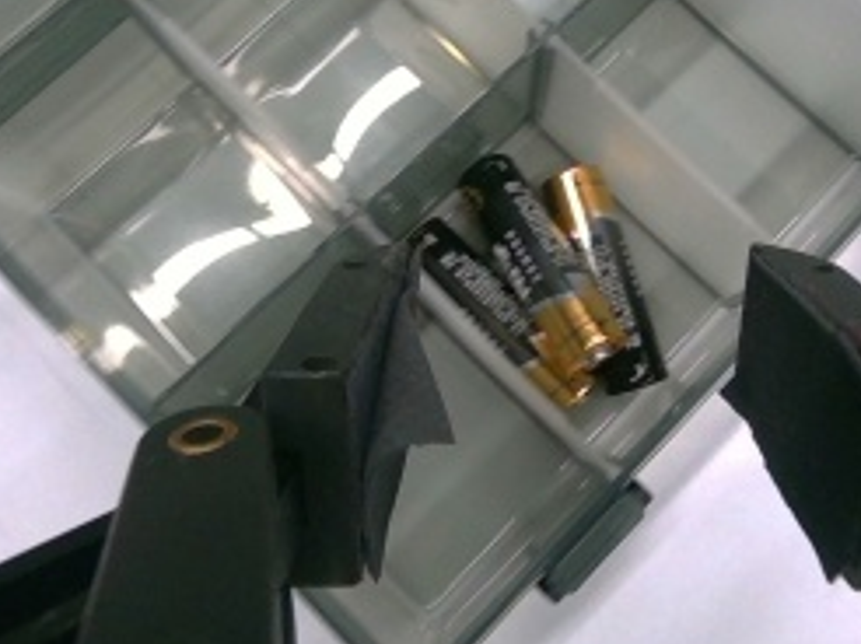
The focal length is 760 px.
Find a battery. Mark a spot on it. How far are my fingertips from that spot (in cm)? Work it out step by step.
Where the fingertips would meet: pixel (569, 320), depth ≈ 11.4 cm
Battery: pixel (579, 194), depth ≈ 16.3 cm
Forward = object depth - fingertip depth = 16.3 - 11.4 = 4.9 cm
Right of the fingertips ≈ 0.6 cm
Down from the fingertips ≈ -2.4 cm
Total distance = √(forward² + right² + down²) = √(4.9² + 0.6² + (-2.4)²) = 5.5 cm
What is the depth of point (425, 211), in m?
0.165
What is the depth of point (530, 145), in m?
0.177
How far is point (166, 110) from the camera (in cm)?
17.5
